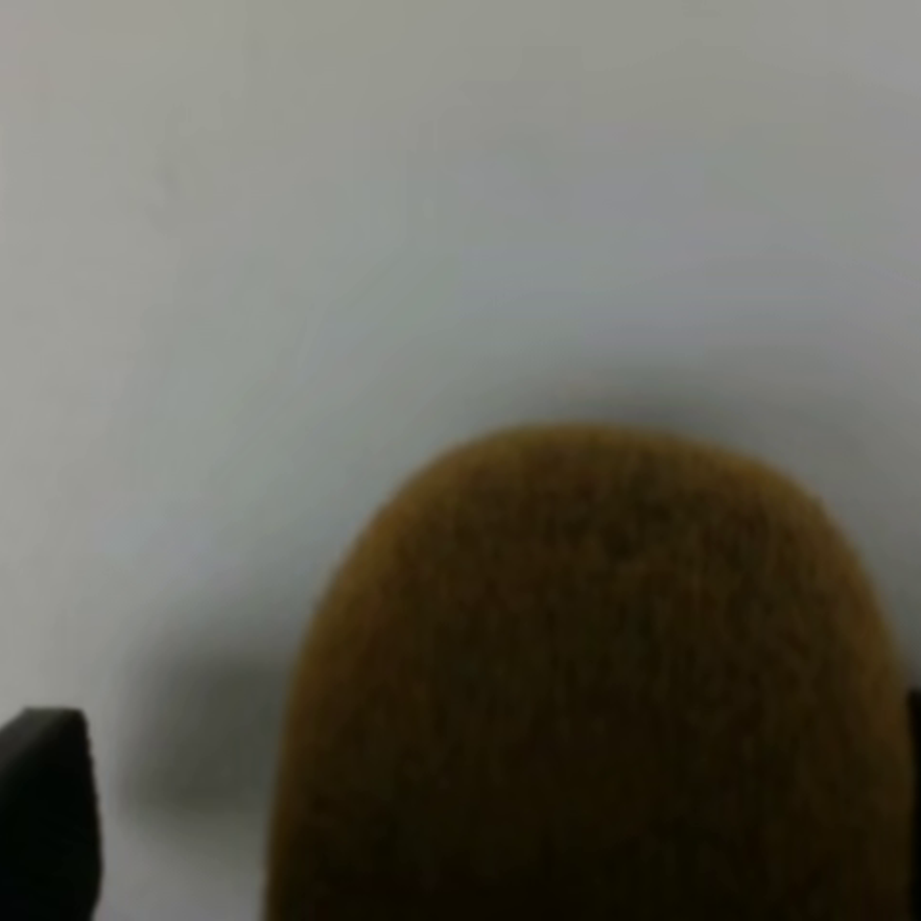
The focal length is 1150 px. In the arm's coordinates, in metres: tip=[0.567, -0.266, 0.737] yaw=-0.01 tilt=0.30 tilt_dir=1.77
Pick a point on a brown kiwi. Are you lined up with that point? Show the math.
Brown kiwi: at (593, 670)
Where the gripper would land: (501, 767)
Offset right in the picture ≈ 0.008 m
Offset up in the picture ≈ 0.019 m
Picture right, in the arm's axes = (cos(yaw), sin(yaw)) = (cos(-0.01), sin(-0.01)) = (1.000, -0.010)
Picture up, in the arm's axes = (-sin(yaw), cos(yaw)) = (0.010, 1.000)
Move = offset right × picture right + offset up × picture up = 0.008 × (1.000, -0.010) + 0.019 × (0.010, 1.000) = (0.008, 0.019) m
Goal = tip + move = (0.567, -0.266) + (0.008, 0.019) = (0.575, -0.247) m
Distance to move = √(0.008² + 0.019²) = 0.021 m
Lined up (within 0.02 m)? 0.021 ≥ 0.02, so no
